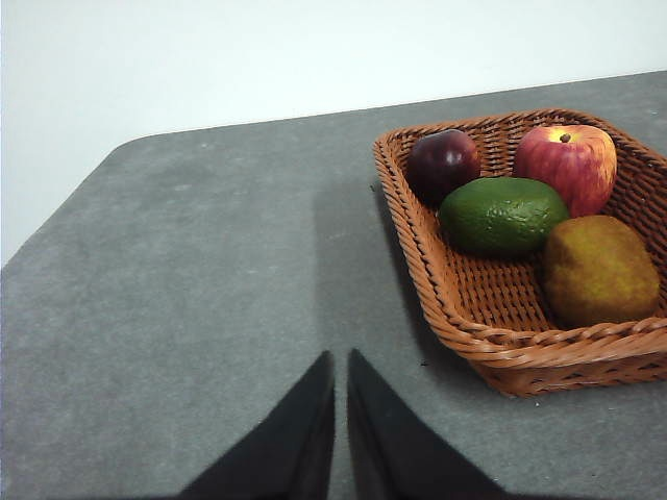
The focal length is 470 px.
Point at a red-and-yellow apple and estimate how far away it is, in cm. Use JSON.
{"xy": [568, 156], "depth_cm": 32.6}
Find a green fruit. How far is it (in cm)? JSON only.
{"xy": [496, 216], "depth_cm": 31.1}
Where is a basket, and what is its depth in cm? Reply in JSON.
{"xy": [485, 306], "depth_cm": 30.0}
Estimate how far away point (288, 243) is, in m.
0.407
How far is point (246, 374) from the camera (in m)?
0.285
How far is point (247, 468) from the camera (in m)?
0.073
